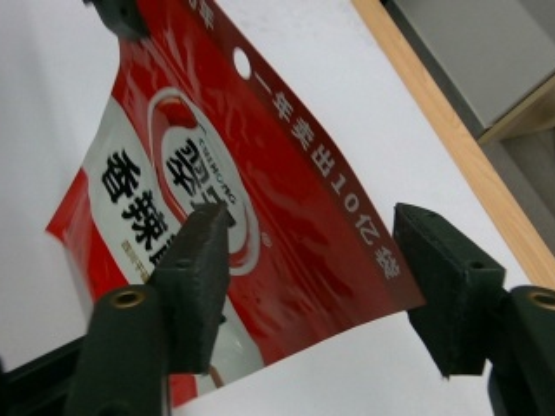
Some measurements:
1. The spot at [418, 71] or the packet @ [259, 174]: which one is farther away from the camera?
The spot at [418, 71].
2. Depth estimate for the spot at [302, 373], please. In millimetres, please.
Approximately 272 mm.
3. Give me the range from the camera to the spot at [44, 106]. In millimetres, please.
Approximately 310 mm.
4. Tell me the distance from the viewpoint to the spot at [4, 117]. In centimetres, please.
Approximately 29.5 cm.
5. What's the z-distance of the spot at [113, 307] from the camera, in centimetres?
Approximately 6.4 cm.
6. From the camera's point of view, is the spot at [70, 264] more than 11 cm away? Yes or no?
Yes.
